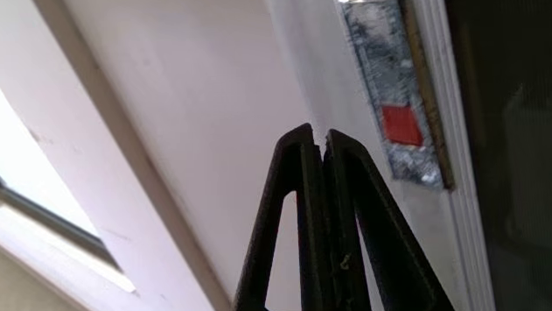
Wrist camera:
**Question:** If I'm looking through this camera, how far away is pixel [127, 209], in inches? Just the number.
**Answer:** 45.2

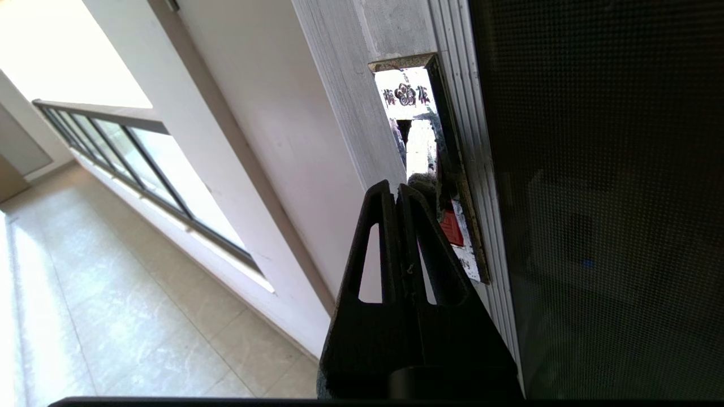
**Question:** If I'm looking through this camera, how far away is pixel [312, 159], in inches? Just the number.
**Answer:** 26.6

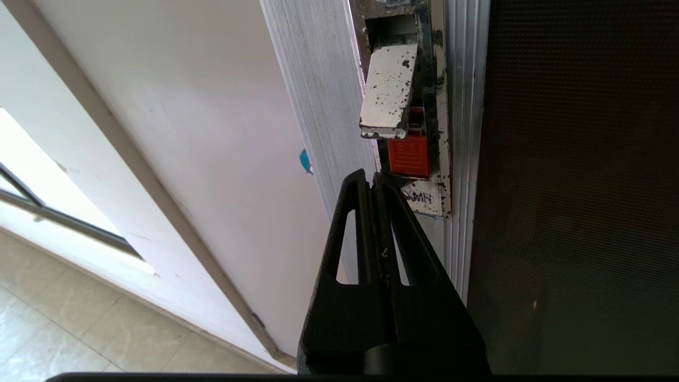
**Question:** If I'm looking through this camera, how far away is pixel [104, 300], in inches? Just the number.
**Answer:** 79.4

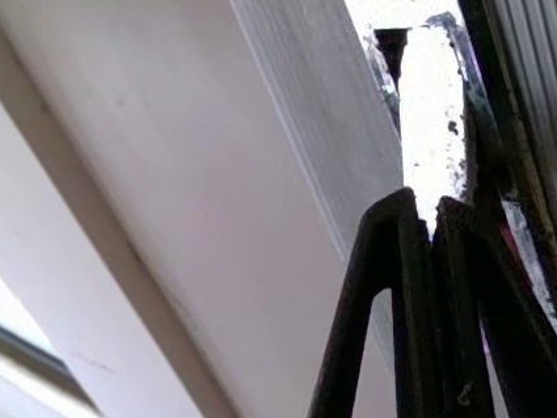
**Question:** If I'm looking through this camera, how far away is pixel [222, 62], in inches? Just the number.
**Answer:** 23.6

